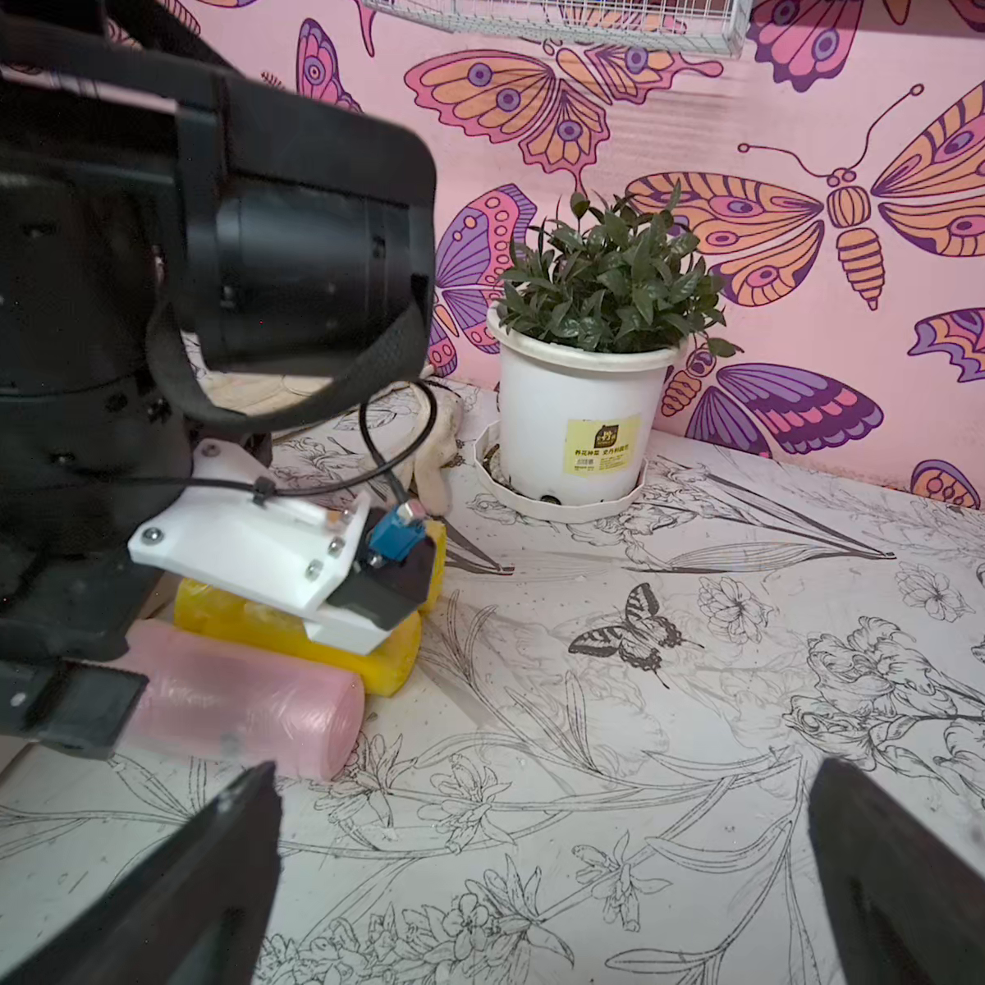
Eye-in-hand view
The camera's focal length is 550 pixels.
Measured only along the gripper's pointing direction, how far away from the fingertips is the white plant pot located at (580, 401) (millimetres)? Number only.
344
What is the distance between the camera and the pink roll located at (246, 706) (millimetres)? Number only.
261
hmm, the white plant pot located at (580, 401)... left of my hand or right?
right
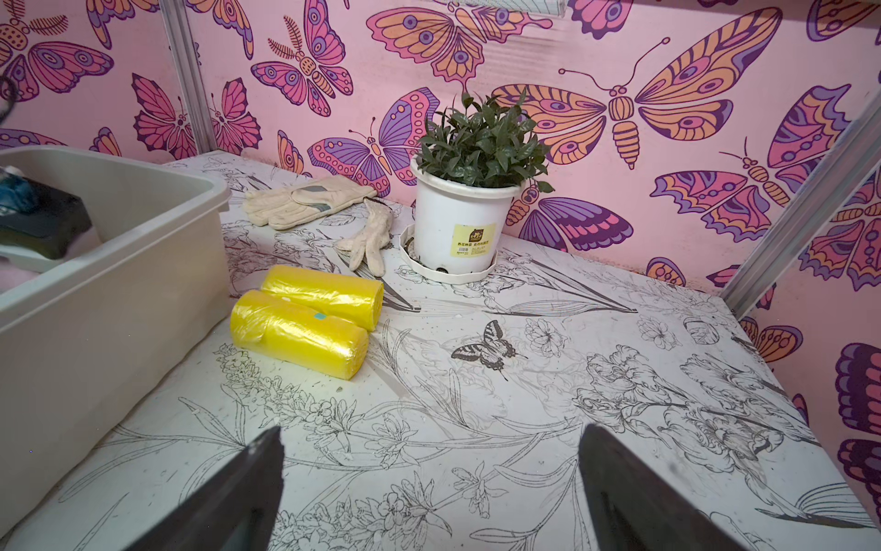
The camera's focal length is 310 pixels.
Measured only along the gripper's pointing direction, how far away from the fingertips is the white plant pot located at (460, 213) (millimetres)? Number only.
339
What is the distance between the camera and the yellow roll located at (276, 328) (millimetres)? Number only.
301
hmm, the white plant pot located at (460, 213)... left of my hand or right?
right
